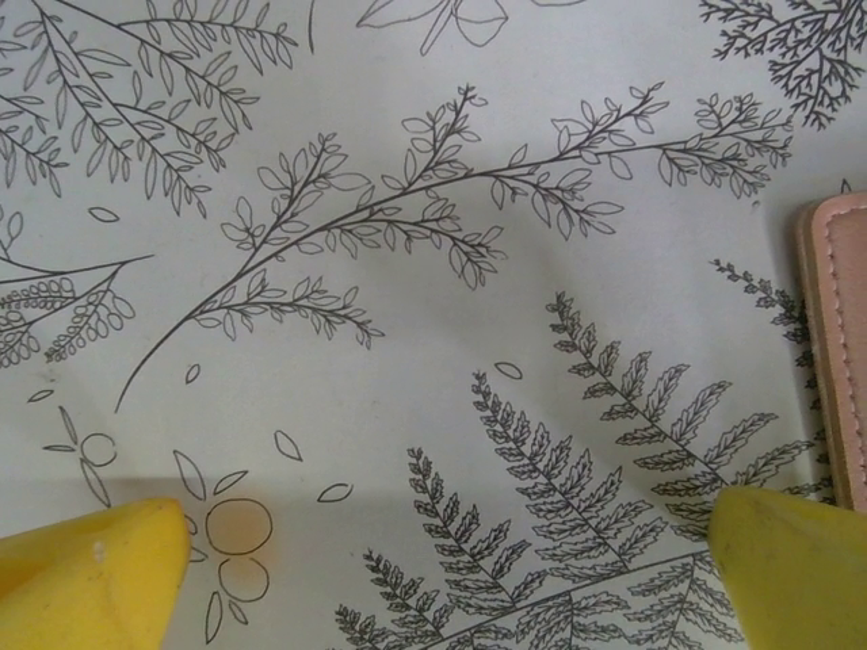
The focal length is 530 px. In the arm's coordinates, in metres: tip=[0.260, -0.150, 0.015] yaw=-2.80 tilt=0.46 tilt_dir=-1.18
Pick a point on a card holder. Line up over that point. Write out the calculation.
Card holder: pixel (832, 229)
Where the gripper would land: (448, 514)
Error right in the image ≈ 0.066 m
Error up in the image ≈ 0.050 m
Image right, in the arm's axes = (cos(yaw), sin(yaw)) = (cos(-2.80), sin(-2.80)) = (-0.942, -0.335)
Image up, in the arm's axes = (-sin(yaw), cos(yaw)) = (0.335, -0.942)
Move = error right * image right + error up * image up = 0.066 * (-0.942, -0.335) + 0.050 * (0.335, -0.942) = (-0.045, -0.069) m
Goal = tip + move = (0.260, -0.150) + (-0.045, -0.069) = (0.215, -0.219) m
Distance to move = sqrt((-0.045)^2 + (-0.069)^2) = 0.082 m
Lined up before moving (within 0.02 m)? 0.082 >= 0.02, so no
